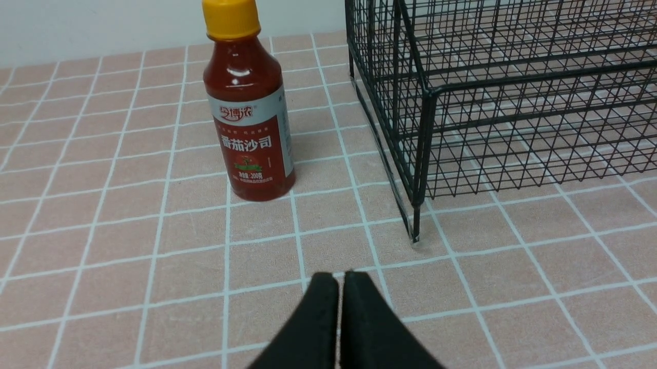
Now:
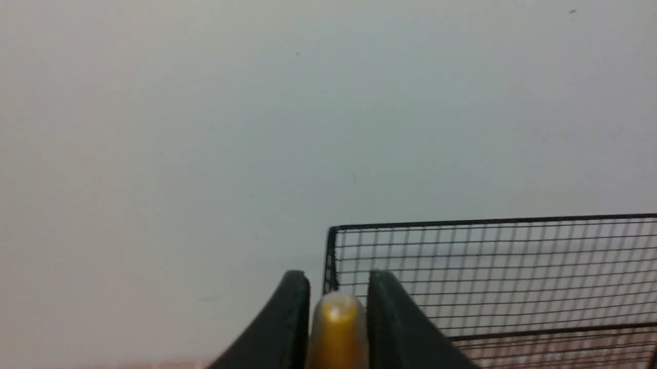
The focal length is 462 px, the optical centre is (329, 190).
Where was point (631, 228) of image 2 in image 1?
out of view
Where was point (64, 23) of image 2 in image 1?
out of view
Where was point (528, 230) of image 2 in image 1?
out of view
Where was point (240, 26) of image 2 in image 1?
out of view
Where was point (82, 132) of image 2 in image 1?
out of view
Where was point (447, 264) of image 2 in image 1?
out of view
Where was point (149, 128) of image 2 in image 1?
out of view
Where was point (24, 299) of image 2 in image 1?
out of view
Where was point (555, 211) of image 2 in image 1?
out of view
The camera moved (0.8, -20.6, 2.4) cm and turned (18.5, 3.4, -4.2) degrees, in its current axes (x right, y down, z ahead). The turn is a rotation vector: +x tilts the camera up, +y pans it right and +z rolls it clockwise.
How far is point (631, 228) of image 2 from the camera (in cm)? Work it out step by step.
Same point in image 1: out of view, so can't triangulate
Estimated depth ≈ 58.8 cm
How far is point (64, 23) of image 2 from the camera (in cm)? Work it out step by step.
Same point in image 1: out of view, so can't triangulate
Estimated depth ≈ 37.3 cm
